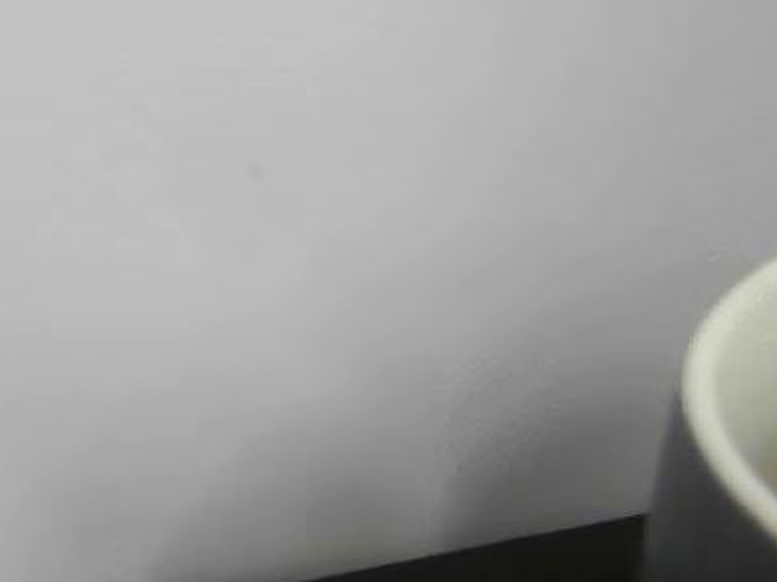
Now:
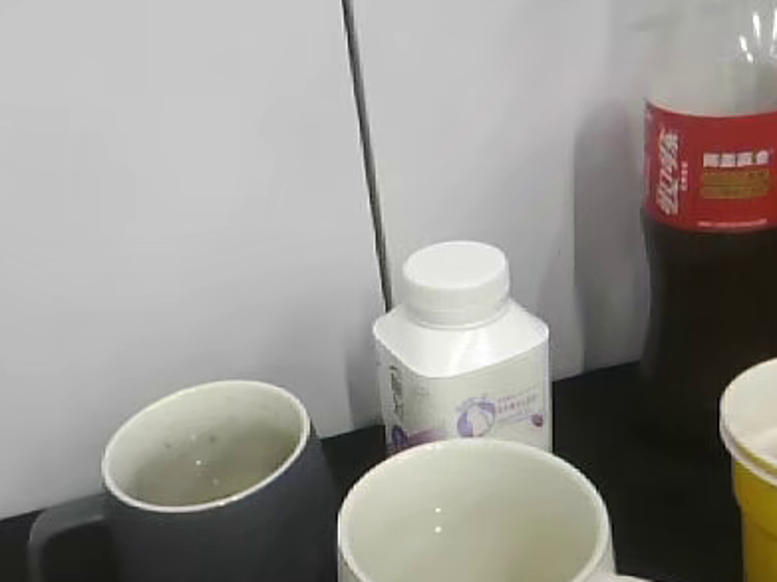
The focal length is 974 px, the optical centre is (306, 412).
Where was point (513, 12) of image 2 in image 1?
out of view
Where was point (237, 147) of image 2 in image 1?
out of view
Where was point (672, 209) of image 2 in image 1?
out of view
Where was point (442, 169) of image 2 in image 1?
out of view
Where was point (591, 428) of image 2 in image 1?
out of view
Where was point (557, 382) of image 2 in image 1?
out of view
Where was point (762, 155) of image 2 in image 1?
out of view
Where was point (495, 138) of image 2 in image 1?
out of view
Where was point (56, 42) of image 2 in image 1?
out of view
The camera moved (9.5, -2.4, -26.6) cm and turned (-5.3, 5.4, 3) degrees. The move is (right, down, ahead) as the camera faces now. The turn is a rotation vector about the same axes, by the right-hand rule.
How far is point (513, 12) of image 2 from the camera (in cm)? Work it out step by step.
Same point in image 1: out of view, so can't triangulate
Depth ≈ 39.1 cm
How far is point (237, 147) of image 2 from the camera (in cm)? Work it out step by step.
Same point in image 1: out of view, so can't triangulate
Depth ≈ 39.7 cm
